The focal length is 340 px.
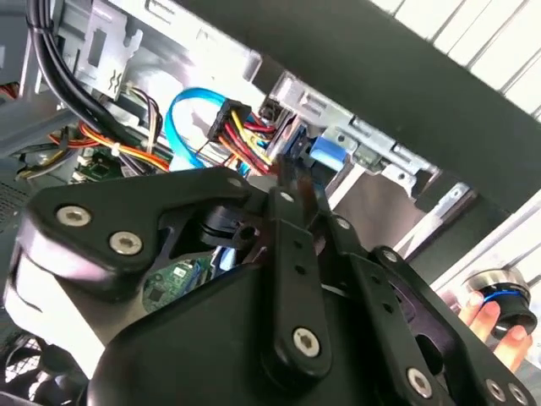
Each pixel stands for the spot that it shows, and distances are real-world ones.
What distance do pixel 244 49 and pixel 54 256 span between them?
0.100 metres

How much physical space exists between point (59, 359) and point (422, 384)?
387 millimetres

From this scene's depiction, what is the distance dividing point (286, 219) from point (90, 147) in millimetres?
291

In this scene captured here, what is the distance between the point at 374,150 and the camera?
157 millimetres

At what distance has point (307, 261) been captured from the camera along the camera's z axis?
8.8cm

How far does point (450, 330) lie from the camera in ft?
0.308

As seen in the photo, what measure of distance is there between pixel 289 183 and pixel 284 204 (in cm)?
2.4

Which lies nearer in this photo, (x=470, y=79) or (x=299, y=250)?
(x=299, y=250)

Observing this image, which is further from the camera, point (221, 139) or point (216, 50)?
point (221, 139)

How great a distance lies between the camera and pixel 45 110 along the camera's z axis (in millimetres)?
237

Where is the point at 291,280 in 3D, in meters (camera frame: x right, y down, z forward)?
(0.005, 0.019, 0.078)

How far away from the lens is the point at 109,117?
0.231m

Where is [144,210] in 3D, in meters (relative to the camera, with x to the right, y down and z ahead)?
(-0.031, 0.002, 0.082)

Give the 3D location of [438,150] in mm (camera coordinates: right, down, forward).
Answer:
(70, -21, 138)

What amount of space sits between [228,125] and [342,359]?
12.3 cm

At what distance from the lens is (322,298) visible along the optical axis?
7.8 centimetres

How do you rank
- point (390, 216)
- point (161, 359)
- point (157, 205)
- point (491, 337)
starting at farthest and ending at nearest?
point (491, 337) > point (390, 216) > point (157, 205) > point (161, 359)

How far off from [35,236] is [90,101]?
17.3 cm

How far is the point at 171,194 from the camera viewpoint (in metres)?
0.093

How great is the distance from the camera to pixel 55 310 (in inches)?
2.73

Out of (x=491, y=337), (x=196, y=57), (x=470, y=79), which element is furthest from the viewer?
(x=491, y=337)

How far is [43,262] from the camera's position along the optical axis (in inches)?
2.68

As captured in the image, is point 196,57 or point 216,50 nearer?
point 216,50
